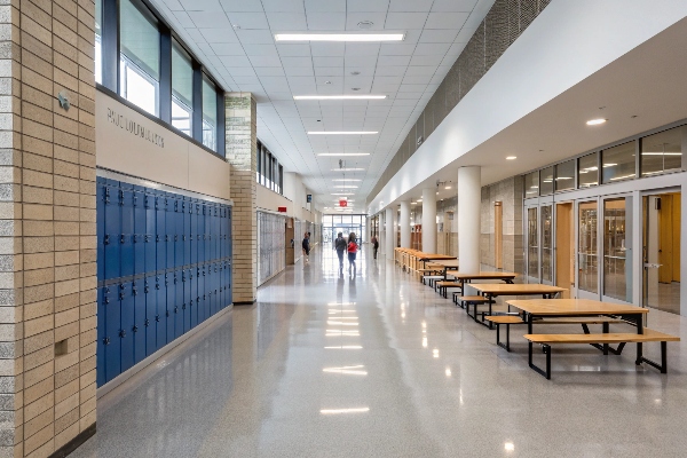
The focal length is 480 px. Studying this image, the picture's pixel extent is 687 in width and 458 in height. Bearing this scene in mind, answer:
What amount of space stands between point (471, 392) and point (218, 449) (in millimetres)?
2373

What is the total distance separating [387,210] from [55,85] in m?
22.5

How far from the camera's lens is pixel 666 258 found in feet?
38.9

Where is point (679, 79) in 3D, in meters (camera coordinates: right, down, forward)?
(3.30, -1.47, 4.68)

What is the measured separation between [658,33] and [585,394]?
3.11 m

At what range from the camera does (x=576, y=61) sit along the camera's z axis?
14.6 ft

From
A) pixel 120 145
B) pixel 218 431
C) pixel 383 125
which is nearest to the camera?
pixel 218 431

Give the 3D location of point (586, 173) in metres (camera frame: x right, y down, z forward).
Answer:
(5.28, -1.21, 10.33)

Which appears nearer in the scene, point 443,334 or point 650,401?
point 650,401

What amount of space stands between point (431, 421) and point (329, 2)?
16.1 ft

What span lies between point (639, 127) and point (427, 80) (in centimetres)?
374

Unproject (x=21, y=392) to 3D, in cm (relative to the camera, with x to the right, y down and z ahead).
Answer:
(-198, 100, 292)

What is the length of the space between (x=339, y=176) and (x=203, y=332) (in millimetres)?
18694

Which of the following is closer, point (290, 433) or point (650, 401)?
point (290, 433)

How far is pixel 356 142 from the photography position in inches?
611

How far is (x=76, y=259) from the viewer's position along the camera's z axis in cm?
353

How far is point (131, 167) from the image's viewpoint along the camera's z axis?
17.5 feet

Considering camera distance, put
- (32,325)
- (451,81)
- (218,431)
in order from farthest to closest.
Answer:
(451,81), (218,431), (32,325)

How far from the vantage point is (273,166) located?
18.6 meters

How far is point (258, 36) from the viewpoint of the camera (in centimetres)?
695

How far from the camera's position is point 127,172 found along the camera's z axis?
5.22m

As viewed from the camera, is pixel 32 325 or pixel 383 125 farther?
pixel 383 125

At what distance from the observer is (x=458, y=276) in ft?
29.8
